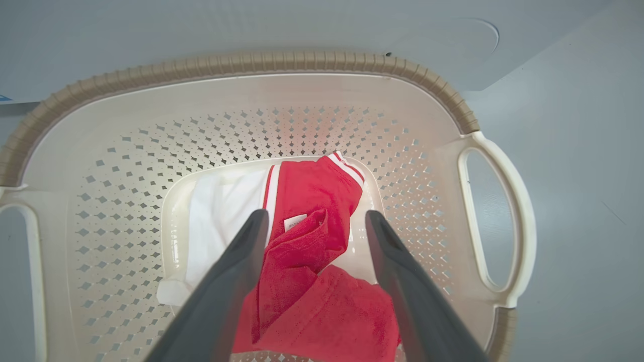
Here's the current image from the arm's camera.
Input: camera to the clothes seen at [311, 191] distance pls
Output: 22.9 cm
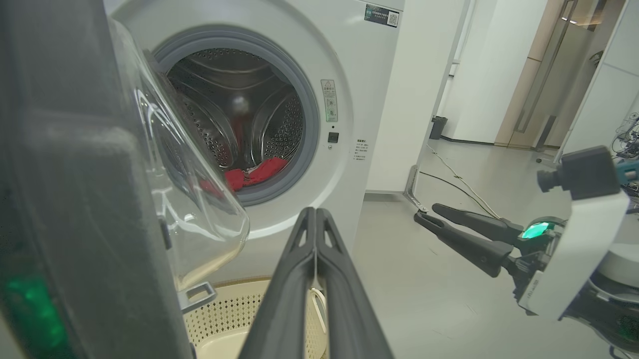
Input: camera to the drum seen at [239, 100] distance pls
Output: 70.5 cm
